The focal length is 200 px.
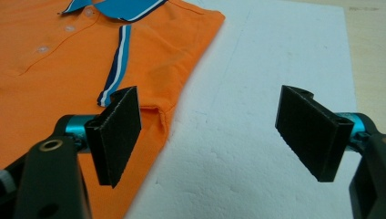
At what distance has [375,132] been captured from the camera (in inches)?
2.92

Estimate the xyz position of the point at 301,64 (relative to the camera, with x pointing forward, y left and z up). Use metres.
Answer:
(0.213, -0.118, 0.049)

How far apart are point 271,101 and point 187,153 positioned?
91 millimetres

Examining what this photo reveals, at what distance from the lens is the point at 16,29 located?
303 millimetres

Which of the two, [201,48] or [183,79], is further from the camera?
[201,48]

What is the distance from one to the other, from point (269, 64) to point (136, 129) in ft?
0.556

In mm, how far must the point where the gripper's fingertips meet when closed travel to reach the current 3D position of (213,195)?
57

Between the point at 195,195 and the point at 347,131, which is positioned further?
the point at 195,195

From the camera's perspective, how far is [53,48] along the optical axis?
25.0cm

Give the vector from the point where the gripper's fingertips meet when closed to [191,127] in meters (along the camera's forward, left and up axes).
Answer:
(0.058, 0.010, -0.009)

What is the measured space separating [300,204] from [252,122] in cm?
6.8

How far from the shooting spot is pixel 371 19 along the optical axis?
29.4cm

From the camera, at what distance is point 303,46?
0.761 ft

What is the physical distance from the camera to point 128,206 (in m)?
0.132

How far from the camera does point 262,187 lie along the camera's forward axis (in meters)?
0.136

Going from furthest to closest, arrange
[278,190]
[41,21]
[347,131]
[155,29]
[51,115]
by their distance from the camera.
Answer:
1. [41,21]
2. [155,29]
3. [51,115]
4. [278,190]
5. [347,131]

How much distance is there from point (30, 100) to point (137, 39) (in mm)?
131

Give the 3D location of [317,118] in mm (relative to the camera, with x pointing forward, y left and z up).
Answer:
(79, -50, -4)

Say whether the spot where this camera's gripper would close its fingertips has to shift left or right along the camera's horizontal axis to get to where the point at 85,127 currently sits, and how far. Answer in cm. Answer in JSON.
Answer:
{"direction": "left", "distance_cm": 4.7}

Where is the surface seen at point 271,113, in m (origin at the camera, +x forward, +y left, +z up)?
(0.174, -0.070, -0.004)

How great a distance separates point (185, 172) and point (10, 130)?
165mm

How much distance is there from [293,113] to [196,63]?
0.147 metres

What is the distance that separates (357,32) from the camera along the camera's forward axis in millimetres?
277

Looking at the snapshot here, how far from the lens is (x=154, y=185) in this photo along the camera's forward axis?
0.463ft

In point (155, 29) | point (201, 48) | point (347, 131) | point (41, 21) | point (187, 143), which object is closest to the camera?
point (347, 131)

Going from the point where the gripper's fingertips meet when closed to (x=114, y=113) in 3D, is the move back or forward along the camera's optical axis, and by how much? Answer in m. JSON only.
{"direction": "back", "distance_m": 0.031}
